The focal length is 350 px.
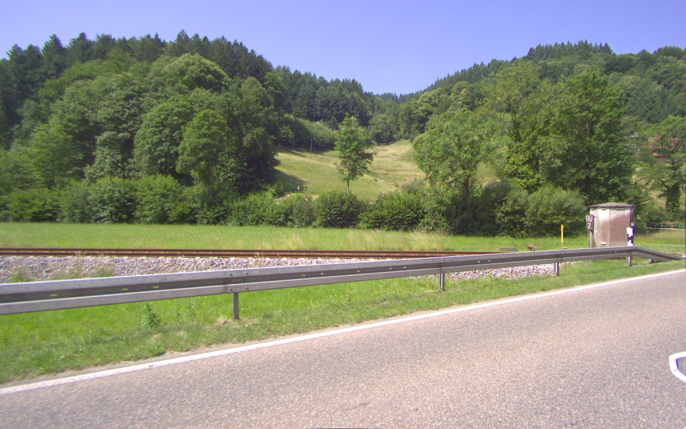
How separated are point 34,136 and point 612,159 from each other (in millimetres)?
72504

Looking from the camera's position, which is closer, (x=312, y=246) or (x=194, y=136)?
(x=312, y=246)

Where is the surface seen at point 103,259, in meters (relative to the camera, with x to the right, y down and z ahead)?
(-7.66, 1.29, 11.14)

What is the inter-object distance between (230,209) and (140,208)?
1148 cm

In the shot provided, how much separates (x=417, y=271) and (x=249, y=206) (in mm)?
40065

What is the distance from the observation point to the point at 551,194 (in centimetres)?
3241

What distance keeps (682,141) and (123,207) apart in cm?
9812

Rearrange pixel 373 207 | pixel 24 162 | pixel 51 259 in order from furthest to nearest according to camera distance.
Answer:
pixel 24 162
pixel 373 207
pixel 51 259

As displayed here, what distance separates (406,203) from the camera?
3858 cm

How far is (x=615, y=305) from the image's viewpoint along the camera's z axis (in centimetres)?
596

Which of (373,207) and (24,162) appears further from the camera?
(24,162)

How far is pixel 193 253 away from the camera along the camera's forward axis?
13.4 metres

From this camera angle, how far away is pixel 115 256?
40.6 ft

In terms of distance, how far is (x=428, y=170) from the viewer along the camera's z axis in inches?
1325

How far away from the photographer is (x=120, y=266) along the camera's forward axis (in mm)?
12030

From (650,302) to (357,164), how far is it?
3414 cm

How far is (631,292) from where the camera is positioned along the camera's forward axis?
7.06m

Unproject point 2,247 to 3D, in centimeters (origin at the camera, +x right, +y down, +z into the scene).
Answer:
(-1395, 118, 1431)

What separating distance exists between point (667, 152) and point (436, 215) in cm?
5862

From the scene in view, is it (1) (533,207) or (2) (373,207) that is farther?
(2) (373,207)

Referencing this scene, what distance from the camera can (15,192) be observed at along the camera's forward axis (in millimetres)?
45000

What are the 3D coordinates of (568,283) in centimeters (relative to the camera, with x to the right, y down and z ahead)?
(488, 140, 771)

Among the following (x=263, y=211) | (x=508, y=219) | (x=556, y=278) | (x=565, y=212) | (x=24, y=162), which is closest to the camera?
(x=556, y=278)
